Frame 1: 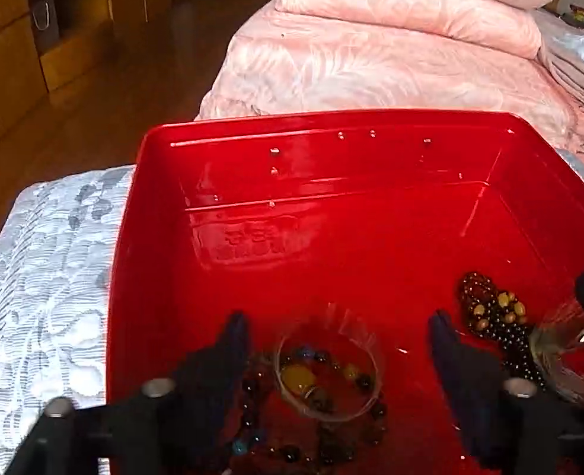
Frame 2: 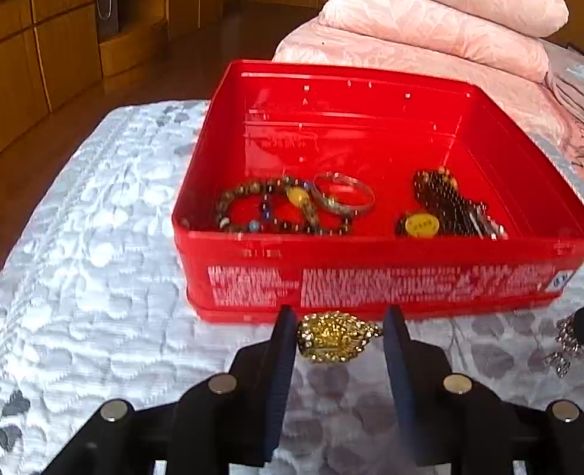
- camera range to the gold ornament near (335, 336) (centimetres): 11.5
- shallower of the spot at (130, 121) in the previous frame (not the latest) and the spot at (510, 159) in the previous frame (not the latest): spot at (510, 159) in the previous frame (not the latest)
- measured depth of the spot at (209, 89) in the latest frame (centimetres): 153.8
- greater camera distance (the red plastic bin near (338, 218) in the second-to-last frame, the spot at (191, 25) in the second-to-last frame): spot at (191, 25) in the second-to-last frame
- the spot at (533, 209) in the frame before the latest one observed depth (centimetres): 21.2
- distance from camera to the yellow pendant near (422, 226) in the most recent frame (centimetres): 24.4
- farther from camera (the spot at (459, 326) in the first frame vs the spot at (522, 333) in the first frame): spot at (459, 326) in the first frame
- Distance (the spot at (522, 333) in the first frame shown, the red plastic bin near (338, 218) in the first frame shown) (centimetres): 13.1
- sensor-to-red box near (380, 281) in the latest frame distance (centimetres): 16.9
